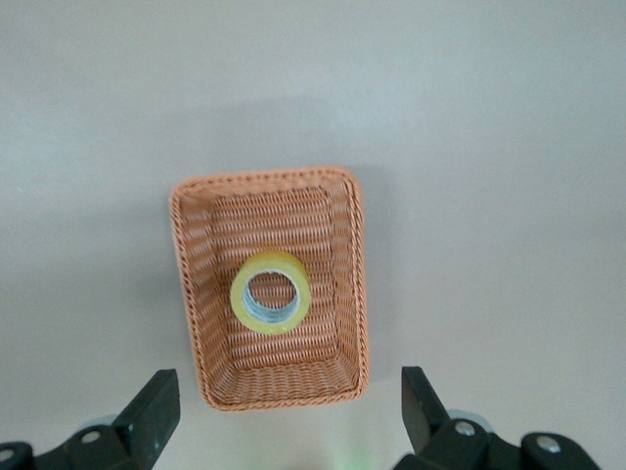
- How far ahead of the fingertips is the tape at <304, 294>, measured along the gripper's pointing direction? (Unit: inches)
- 14.1 in
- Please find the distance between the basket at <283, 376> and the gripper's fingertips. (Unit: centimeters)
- 44.6 cm
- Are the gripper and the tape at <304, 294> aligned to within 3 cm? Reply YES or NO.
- NO
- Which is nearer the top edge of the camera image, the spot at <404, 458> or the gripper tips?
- the gripper tips
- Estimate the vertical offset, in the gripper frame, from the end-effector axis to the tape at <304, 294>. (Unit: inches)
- down by 2.5 in
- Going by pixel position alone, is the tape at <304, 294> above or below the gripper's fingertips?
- above
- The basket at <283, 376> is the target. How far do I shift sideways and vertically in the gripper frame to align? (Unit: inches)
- left by 1.4 in, down by 8.0 in
